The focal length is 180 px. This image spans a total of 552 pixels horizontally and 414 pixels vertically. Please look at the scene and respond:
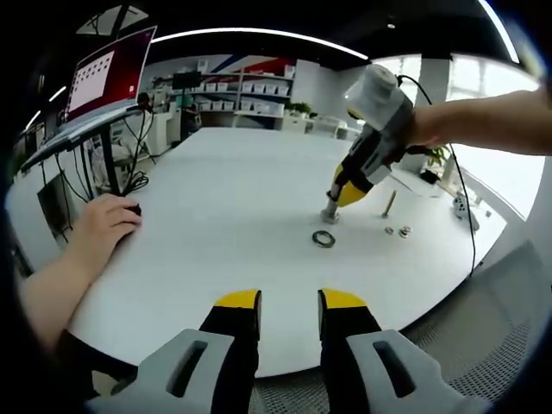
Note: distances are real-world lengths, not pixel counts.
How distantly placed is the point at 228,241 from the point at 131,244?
0.147m

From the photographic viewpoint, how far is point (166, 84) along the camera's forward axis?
286.8 centimetres

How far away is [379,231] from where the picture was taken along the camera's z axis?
300 mm

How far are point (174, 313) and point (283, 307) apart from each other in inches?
4.32

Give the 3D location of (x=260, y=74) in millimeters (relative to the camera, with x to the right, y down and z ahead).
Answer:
(-677, -3566, 3807)

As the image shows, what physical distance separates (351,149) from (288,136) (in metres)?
0.755

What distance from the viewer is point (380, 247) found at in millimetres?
261

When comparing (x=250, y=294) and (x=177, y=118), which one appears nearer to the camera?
(x=250, y=294)

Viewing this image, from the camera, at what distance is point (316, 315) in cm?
15.9

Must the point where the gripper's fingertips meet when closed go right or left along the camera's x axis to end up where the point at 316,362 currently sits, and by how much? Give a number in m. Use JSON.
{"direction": "right", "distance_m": 0.029}

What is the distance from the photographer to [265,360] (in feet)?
0.374

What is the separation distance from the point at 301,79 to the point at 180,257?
5245mm

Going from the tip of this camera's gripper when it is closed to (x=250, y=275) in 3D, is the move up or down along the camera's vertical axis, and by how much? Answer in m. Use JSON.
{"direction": "down", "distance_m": 0.022}

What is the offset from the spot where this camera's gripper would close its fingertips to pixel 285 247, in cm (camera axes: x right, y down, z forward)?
(0.1, -0.1, 11.3)

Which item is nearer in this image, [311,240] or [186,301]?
[186,301]

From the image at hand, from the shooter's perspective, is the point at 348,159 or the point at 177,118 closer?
the point at 348,159

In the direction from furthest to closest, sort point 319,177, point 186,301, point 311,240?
point 319,177, point 311,240, point 186,301

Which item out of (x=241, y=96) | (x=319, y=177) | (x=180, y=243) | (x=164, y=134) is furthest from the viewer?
(x=241, y=96)

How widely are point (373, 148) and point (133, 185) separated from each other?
46.8 centimetres

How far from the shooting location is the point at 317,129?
2.842 m

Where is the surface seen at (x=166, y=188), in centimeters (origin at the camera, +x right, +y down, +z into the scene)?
(-24.9, -4.5, 32.0)

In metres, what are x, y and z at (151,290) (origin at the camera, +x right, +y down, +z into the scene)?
(-0.145, 0.086, 0.142)

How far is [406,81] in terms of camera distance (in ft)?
6.874

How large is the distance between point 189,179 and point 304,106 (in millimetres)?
3184

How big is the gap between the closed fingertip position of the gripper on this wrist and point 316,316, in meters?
0.073

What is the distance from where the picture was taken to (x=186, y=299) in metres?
0.148

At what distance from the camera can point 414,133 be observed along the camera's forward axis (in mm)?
170
